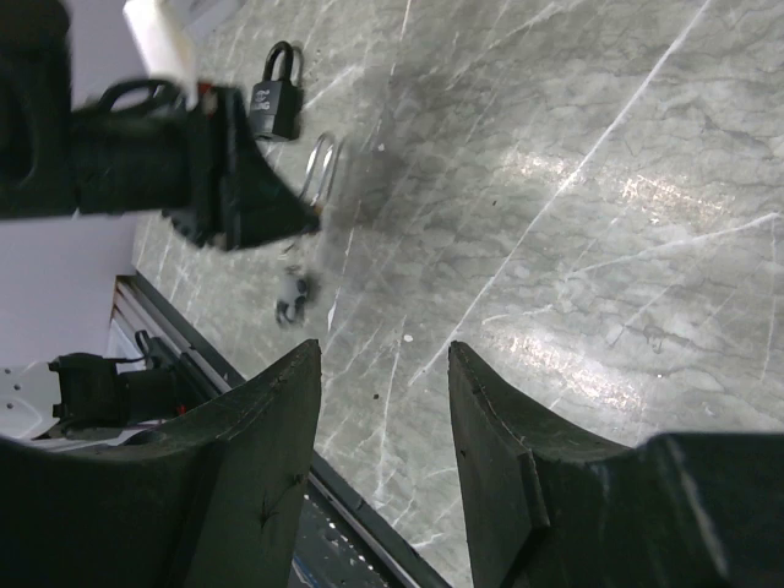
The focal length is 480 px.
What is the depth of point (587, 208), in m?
0.250
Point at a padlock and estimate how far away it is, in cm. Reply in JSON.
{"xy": [276, 98], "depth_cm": 42.1}
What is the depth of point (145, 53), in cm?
27.1
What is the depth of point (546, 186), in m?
0.266
